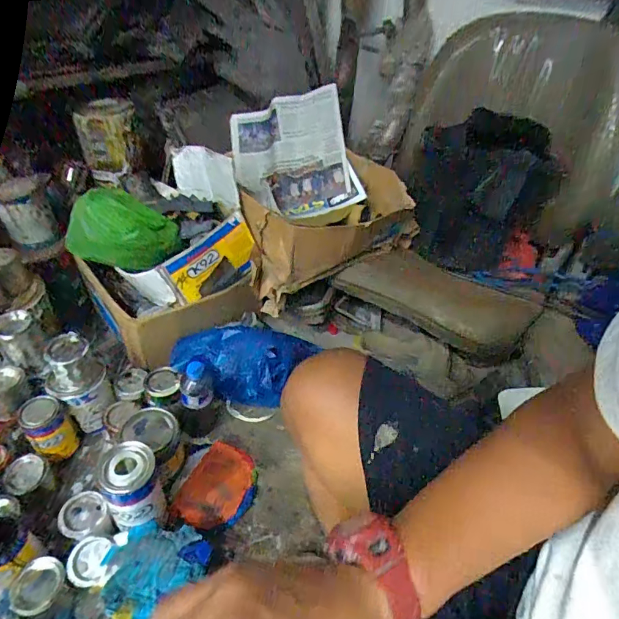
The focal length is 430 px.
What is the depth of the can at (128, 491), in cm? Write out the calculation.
Opposite edges: (118, 443), (142, 524)
Actual span ~ 13.6 cm
Span in pixels = sqrt((142 - 118)**2 + (524 - 443)**2) = 84 px
Depth = focal length * actual span / span in pixels = 430 * 13.6 / 84 = 69.6 cm
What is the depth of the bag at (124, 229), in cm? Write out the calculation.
Opposite edges: (65, 238), (181, 238)
Actual span ~ 24.9 cm
Span in pixels = 181 - 65 = 116 px
Depth = focal length * actual span / span in pixels = 430 * 24.9 / 116 = 92.3 cm
